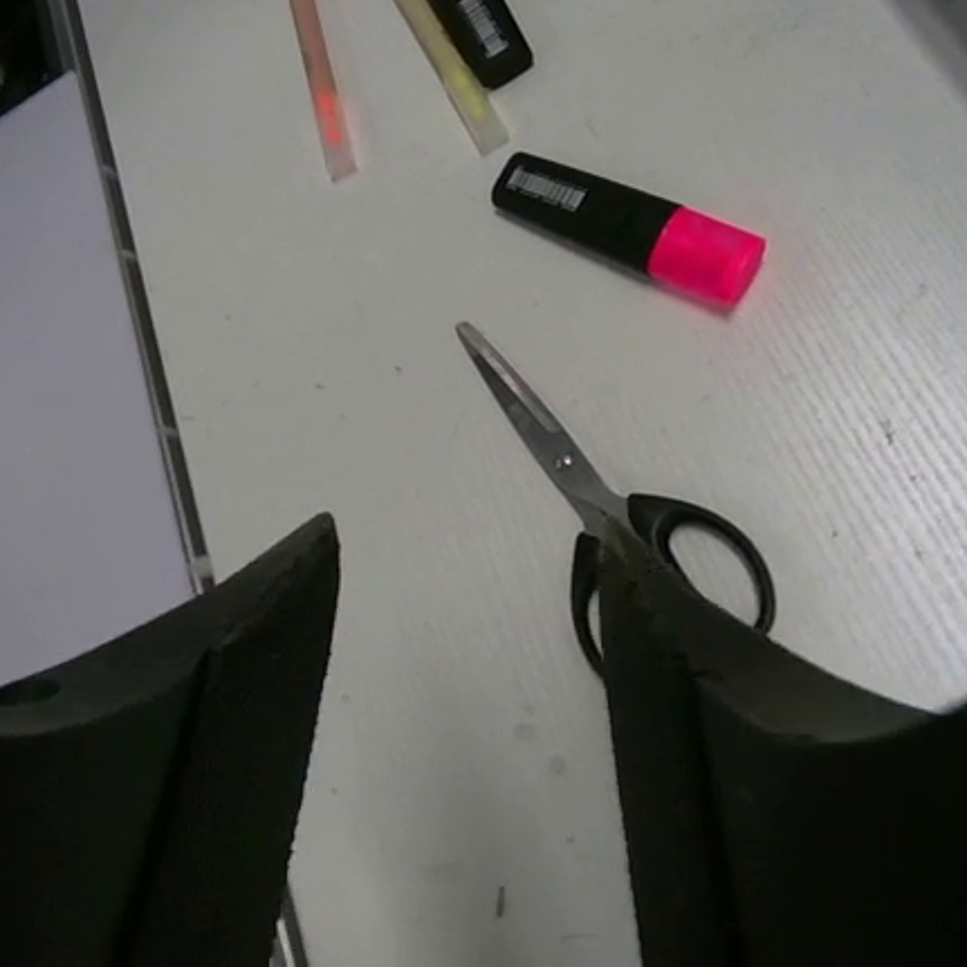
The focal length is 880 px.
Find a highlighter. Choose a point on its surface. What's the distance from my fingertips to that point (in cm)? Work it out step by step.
Where the fingertips would meet: at (466, 539), depth ≈ 14.9 cm
Highlighter: at (694, 254), depth ≈ 29.9 cm
Ahead = object depth - fingertip depth = 29.9 - 14.9 = 15.0 cm
Right of the fingertips ≈ 7.1 cm
Down from the fingertips ≈ -8.0 cm
Straight-line distance = √(ahead² + right² + down²) = √(15.0² + 7.1² + (-8.0)²) = 18.4 cm
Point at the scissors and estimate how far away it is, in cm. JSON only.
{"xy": [654, 517], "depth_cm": 29.0}
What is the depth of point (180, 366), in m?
0.381
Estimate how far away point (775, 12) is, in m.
0.329
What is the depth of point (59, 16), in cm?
46.9
